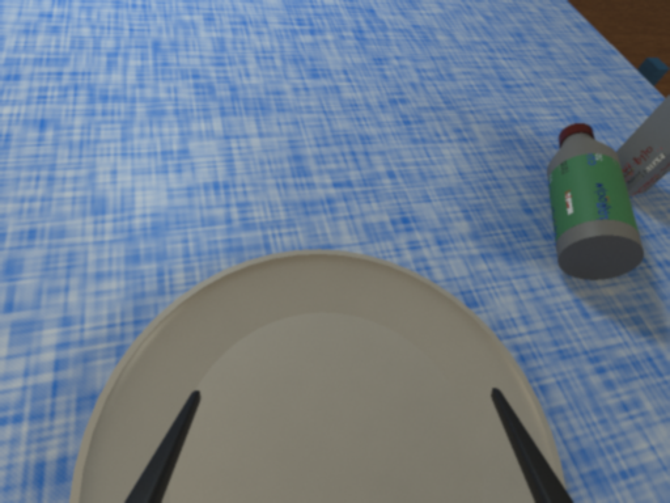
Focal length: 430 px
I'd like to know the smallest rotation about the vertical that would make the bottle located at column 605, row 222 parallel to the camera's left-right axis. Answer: Approx. 78°
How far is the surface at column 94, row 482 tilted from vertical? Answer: Approx. 61°
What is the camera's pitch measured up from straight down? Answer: Approx. 36°
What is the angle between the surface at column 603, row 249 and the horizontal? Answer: Approx. 90°
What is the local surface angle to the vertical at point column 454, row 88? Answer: Approx. 90°
